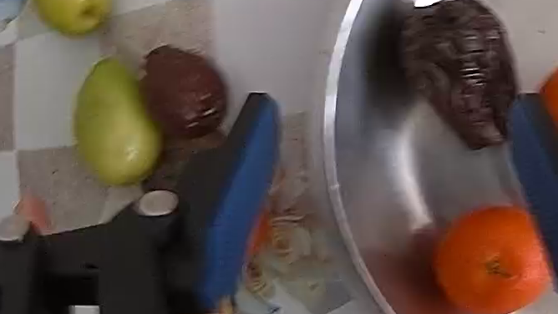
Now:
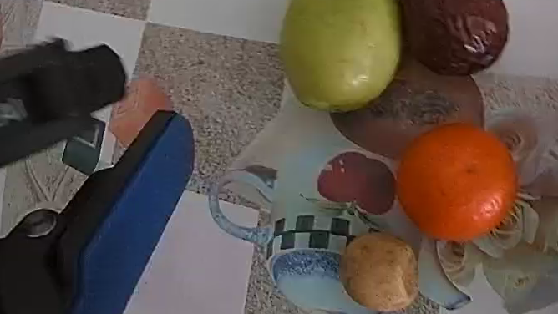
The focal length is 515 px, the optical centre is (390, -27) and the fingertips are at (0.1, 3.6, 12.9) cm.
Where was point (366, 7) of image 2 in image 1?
[111, 106]
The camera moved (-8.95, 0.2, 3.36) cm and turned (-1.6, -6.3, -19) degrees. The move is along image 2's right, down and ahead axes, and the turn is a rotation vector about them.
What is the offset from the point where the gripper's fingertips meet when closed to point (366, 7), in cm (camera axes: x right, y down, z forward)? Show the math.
Same point in image 1: (111, 106)
Lens distortion: too large to triangulate
Depth ≈ 14.9 cm
Right of the camera = (x − centre x) × depth ÷ focal length = (366 − 390) × 14.9 ÷ 515 = -0.7 cm
Down from the camera = (y − centre y) × depth ÷ focal length = (7 − (-27)) × 14.9 ÷ 515 = 1.0 cm
From the fingertips = (right, down, depth) − fingertips = (-0.7, 1.0, 14.9) − (0.1, 3.6, 12.9) = (-0.8, -2.6, 2.0) cm
Between the fingers? no
